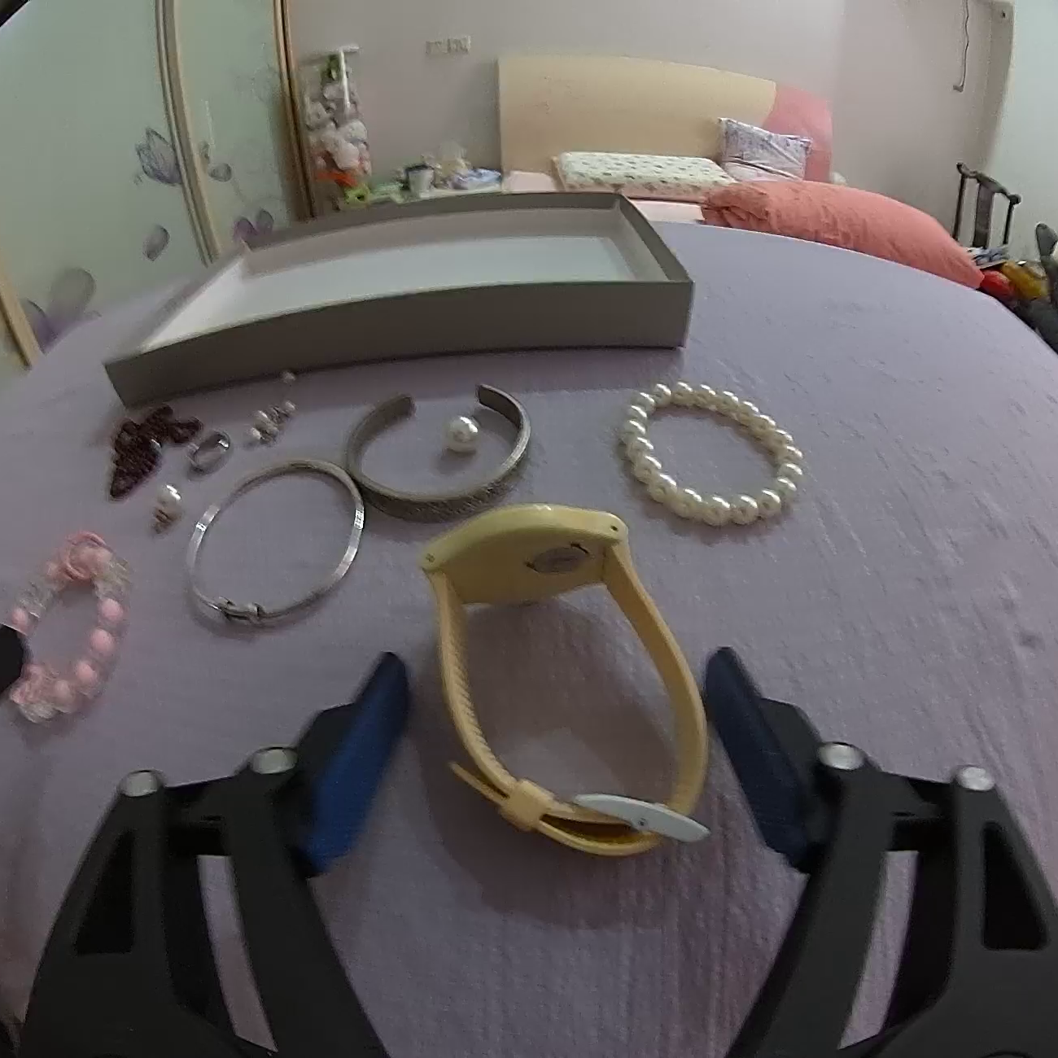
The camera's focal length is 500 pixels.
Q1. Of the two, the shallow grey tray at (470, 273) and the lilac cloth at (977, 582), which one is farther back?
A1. the shallow grey tray

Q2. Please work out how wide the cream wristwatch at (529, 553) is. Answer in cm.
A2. ~5.0 cm

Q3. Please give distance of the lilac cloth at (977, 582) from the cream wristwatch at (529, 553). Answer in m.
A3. ~0.164 m

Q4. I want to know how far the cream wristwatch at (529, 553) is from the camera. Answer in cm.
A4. ~11.0 cm

